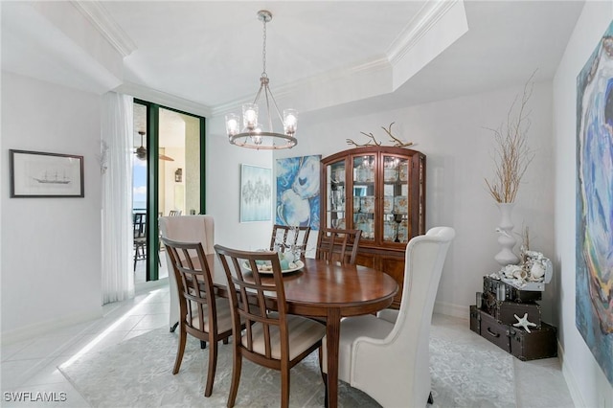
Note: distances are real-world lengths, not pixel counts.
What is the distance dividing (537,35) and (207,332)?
10.1 ft

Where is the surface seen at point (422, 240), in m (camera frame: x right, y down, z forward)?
(0.57, 0.18, 1.46)

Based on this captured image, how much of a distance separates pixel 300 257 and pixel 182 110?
326 cm

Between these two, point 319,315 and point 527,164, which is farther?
point 527,164

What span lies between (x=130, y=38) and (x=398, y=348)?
11.0 feet

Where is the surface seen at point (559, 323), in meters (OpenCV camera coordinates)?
(2.12, 1.00, 2.49)

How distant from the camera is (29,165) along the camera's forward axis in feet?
9.20

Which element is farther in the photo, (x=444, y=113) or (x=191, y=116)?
(x=191, y=116)

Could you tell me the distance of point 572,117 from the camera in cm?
209

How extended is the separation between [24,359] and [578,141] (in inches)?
171

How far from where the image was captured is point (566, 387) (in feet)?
6.73

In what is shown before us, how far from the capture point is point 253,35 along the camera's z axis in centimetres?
274

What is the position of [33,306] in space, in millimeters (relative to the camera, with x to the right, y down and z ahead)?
(-2619, 977, 2840)

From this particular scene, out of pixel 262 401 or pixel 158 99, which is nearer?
pixel 262 401

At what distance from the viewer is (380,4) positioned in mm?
2285

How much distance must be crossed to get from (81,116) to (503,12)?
388cm

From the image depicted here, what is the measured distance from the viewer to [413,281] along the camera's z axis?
4.93ft

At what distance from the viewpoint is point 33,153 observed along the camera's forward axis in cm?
282

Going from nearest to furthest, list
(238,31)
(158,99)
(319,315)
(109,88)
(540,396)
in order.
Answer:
(319,315), (540,396), (238,31), (109,88), (158,99)

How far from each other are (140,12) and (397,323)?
2963mm

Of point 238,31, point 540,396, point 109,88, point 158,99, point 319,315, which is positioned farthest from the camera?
point 158,99

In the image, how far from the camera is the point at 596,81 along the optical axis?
1471mm

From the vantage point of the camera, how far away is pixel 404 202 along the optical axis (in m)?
3.34
